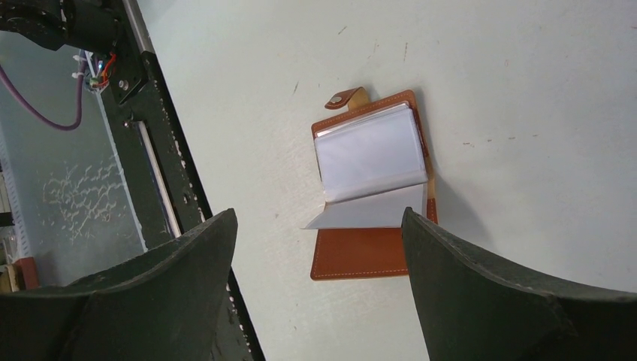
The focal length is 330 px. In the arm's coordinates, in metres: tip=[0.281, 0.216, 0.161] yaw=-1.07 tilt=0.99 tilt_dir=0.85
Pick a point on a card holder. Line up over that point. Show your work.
Card holder: pixel (357, 252)
Where the gripper would land: (388, 204)
Gap right in the picture: about -0.021 m
Gap up in the picture: about -0.036 m
Picture right, in the arm's axes = (cos(yaw), sin(yaw)) = (cos(-1.07), sin(-1.07)) = (0.480, -0.877)
Picture up, in the arm's axes = (-sin(yaw), cos(yaw)) = (0.877, 0.480)
Move = gap right * picture right + gap up * picture up = -0.021 * (0.480, -0.877) + (-0.036) * (0.877, 0.480) = (-0.042, 0.001) m
Target = tip + move = (0.281, 0.216) + (-0.042, 0.001) = (0.239, 0.217) m
Length of the move = sqrt((-0.042)^2 + 0.001^2) = 0.042 m
Lined up before the move (within 0.02 m)? 0.042 >= 0.02, so no
